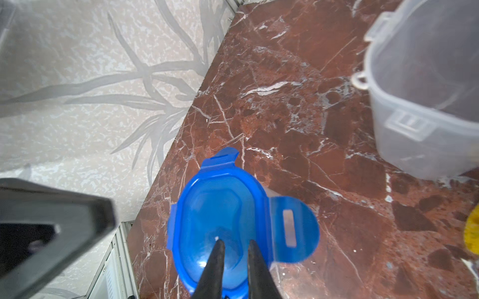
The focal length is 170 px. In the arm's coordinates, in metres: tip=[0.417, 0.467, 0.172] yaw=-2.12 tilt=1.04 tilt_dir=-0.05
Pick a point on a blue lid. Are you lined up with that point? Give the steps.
Blue lid: at (222, 209)
Going straight down, the gripper lands at: (235, 246)
Gap right in the image: about -0.019 m
Gap up in the image: about 0.020 m
Image right, in the arm's axes = (cos(yaw), sin(yaw)) = (cos(-2.12), sin(-2.12)) = (-0.522, -0.853)
Image up, in the arm's axes = (-sin(yaw), cos(yaw)) = (0.853, -0.522)
Move = gap right * image right + gap up * image up = -0.019 * (-0.522, -0.853) + 0.020 * (0.853, -0.522) = (0.027, 0.006) m
Target = tip + move = (0.417, 0.467) + (0.027, 0.006) = (0.444, 0.473) m
Length of the move = sqrt(0.027^2 + 0.006^2) = 0.028 m
Lined up (within 0.02 m)? 0.028 >= 0.02, so no
